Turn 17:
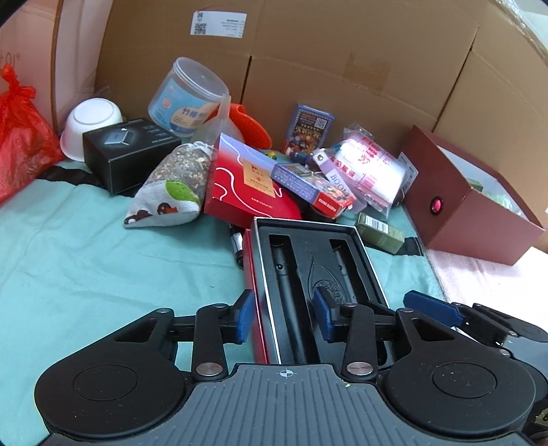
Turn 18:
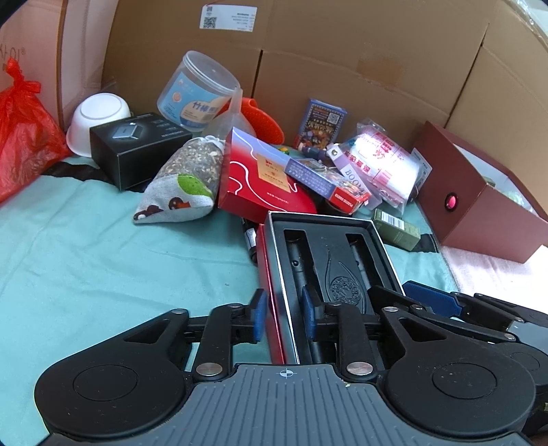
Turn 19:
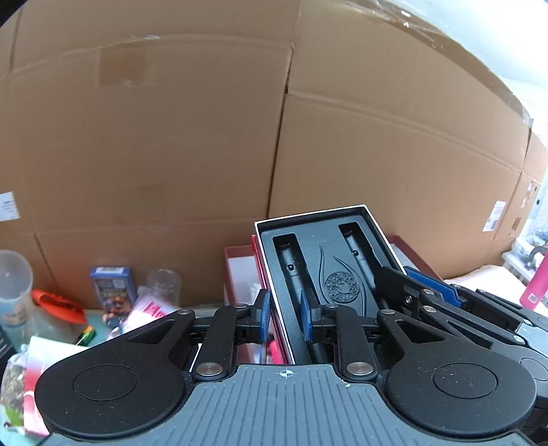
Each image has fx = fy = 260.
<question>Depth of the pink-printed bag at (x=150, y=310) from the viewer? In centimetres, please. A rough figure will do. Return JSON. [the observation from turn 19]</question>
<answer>{"result_cm": 25}</answer>
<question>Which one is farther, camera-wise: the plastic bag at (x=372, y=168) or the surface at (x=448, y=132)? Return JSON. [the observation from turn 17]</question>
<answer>{"result": "surface at (x=448, y=132)"}</answer>
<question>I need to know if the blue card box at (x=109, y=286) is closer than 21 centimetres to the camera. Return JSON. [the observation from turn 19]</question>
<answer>{"result": false}</answer>
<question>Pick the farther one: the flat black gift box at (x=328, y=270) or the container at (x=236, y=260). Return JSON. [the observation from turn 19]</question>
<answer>{"result": "container"}</answer>
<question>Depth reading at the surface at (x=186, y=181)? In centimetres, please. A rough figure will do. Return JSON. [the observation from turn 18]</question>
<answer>{"result_cm": 20}</answer>
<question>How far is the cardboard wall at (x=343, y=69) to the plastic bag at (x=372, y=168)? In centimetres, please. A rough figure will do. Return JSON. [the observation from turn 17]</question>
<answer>{"result_cm": 17}</answer>
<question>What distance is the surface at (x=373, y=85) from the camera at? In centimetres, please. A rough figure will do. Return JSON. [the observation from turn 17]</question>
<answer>{"result_cm": 34}</answer>
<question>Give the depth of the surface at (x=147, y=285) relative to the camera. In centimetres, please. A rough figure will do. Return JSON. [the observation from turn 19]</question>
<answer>{"result_cm": 29}</answer>
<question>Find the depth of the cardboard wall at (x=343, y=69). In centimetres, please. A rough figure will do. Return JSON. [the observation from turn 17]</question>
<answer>{"result_cm": 32}</answer>
